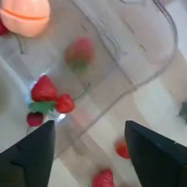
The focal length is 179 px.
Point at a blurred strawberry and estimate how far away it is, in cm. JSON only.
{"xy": [80, 52], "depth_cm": 23.2}
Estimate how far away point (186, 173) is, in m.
0.06
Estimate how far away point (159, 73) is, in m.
0.24
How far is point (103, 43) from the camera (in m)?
0.23
